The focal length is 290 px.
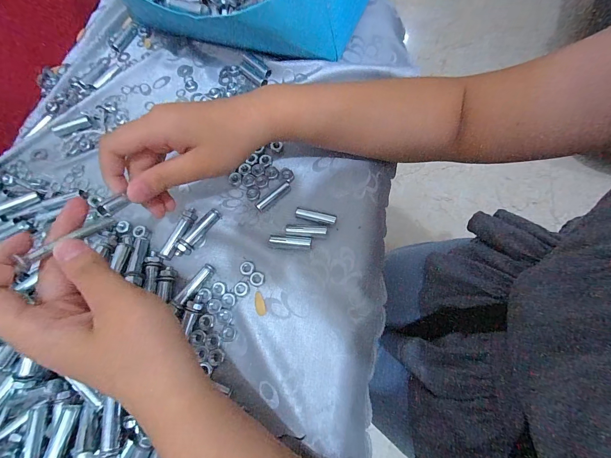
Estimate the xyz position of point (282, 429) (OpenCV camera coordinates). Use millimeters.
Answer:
(-18, 157, 228)

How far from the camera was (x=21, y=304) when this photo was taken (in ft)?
0.496

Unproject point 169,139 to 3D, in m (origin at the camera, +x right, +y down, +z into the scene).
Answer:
(-0.095, -0.063, 0.203)

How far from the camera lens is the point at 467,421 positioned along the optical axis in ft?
1.114

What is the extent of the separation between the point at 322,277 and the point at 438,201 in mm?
963

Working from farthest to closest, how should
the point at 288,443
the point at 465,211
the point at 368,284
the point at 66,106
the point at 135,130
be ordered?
1. the point at 465,211
2. the point at 66,106
3. the point at 368,284
4. the point at 288,443
5. the point at 135,130

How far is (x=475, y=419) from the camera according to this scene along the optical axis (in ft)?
1.094

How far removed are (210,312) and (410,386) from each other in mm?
298

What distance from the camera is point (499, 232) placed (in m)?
0.415

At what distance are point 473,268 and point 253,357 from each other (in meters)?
0.318

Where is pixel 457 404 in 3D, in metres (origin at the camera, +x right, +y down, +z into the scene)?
(0.182, 0.211, 0.350)

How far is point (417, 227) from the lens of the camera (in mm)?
1090

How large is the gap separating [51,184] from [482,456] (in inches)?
21.97

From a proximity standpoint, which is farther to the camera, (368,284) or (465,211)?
(465,211)

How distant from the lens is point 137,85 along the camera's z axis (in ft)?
1.161

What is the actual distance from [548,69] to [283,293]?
0.288 metres

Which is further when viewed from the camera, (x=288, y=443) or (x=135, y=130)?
(x=288, y=443)

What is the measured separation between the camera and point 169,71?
0.358m

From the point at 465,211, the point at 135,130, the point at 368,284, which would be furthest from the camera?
the point at 465,211

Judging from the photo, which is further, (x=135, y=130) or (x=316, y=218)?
(x=316, y=218)

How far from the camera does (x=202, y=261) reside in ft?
0.908

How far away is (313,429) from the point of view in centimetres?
22.9

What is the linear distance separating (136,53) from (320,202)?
0.311 metres
